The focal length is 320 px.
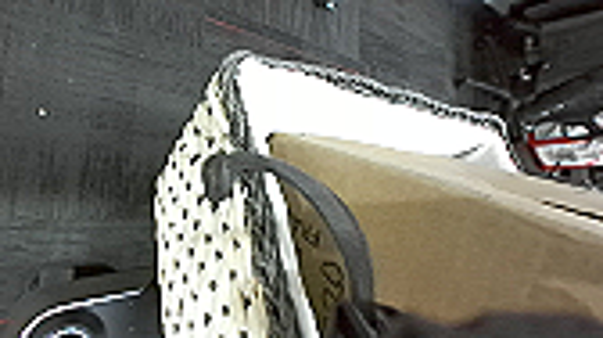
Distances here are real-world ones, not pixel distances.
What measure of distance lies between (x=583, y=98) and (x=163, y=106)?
1.511 metres

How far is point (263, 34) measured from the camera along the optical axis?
103.0 centimetres

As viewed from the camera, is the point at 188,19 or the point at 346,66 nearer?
the point at 188,19

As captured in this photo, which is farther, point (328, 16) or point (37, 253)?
point (328, 16)

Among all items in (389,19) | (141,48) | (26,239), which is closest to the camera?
(26,239)

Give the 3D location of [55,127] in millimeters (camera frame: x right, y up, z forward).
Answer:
(-522, 108, 690)

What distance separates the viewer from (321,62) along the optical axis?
3.800 feet

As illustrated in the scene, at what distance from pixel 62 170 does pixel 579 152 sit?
101.32 inches

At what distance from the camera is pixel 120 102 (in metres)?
0.769

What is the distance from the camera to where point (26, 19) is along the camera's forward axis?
68.0 centimetres

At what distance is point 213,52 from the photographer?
3.030 feet

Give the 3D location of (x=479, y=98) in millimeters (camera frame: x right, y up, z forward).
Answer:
(1037, 450, 1828)

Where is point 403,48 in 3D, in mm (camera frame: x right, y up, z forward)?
(484, 587, 1460)

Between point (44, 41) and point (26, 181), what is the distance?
308mm

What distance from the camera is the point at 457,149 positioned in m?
0.409

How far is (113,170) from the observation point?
744mm

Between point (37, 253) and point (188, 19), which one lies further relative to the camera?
point (188, 19)

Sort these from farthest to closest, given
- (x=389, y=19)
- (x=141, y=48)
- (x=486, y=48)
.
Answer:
(x=486, y=48) → (x=389, y=19) → (x=141, y=48)

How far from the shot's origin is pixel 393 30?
1.427 m

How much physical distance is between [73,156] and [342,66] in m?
0.919

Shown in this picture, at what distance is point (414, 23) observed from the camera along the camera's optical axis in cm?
153.3

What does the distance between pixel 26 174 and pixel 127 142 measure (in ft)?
0.663

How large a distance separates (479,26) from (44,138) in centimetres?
222.5
